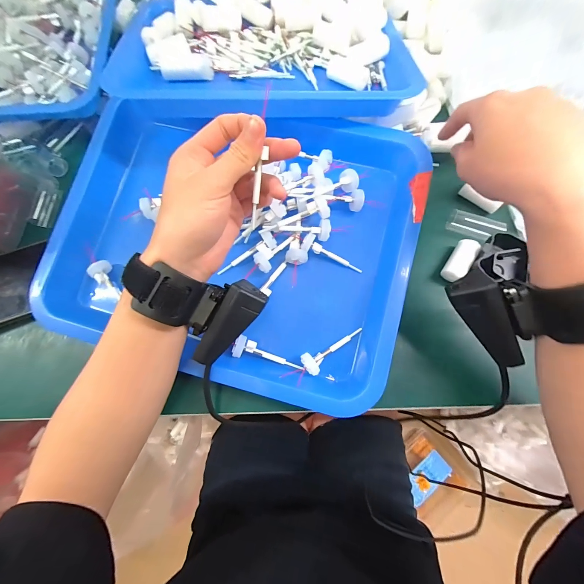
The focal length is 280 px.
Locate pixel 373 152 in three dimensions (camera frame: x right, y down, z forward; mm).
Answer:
(83, -142, 281)

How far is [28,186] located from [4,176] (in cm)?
2.3

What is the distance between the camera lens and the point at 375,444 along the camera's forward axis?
1.389ft

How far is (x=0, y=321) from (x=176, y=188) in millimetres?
245

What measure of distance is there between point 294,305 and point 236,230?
8.9 centimetres

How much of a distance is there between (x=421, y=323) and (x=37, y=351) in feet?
1.266

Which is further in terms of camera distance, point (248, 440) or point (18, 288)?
point (248, 440)

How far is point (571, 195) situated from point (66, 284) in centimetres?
38.9

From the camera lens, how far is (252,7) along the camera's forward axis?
0.315 metres

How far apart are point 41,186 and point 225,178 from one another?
10.86 inches

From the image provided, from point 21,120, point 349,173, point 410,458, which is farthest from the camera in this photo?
point 410,458

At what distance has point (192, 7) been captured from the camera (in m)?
0.306

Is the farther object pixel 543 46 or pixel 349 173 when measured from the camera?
pixel 543 46

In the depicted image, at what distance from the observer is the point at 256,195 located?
0.670ft

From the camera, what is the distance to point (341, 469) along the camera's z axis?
1.317 ft

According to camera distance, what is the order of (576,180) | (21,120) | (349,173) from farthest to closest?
(21,120), (349,173), (576,180)

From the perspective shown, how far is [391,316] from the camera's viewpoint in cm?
23.3

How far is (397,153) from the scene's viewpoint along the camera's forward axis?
0.273 meters

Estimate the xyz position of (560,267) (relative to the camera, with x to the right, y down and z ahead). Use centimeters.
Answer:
(15.7, -1.4, 16.1)

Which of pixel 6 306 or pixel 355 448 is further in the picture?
pixel 355 448

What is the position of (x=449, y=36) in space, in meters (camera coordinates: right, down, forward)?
(0.178, -0.289, 0.311)

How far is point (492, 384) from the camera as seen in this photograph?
24.2 centimetres

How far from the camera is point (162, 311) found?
7.13 inches
